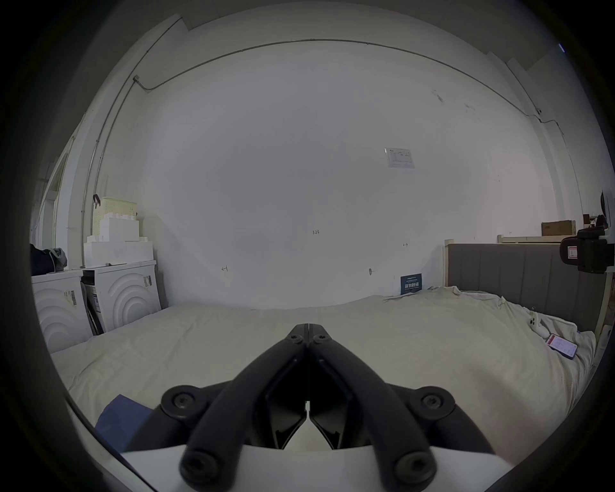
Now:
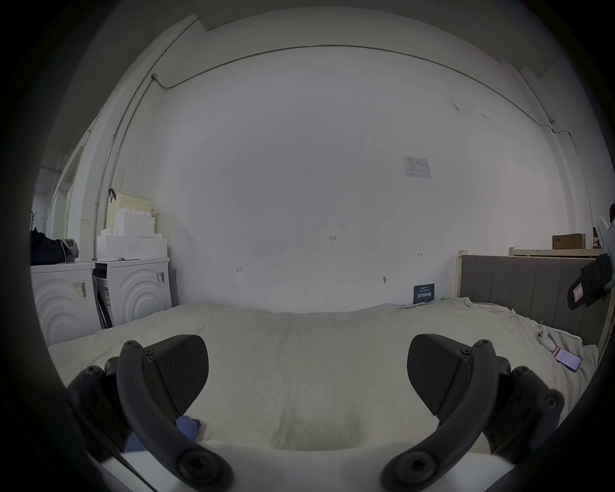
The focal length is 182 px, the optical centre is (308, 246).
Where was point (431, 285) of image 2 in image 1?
[419, 275]
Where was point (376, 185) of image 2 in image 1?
[359, 177]
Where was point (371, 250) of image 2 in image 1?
[355, 242]
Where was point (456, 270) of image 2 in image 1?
[443, 259]
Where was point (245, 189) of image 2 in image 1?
[227, 187]
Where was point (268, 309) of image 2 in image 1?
[255, 306]
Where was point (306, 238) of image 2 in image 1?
[290, 233]
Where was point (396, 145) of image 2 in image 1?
[377, 137]
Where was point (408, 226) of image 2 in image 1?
[392, 217]
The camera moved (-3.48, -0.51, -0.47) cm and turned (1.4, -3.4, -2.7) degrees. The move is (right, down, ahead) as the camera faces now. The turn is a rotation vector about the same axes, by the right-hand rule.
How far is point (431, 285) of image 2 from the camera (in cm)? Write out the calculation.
Same point in image 1: (419, 275)
Lens distortion: too large to triangulate
Depth by eye ≈ 107.9 cm
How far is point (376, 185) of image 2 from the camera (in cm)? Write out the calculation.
Same point in image 1: (359, 177)
Lens distortion: too large to triangulate
Depth by eye ≈ 113.0 cm
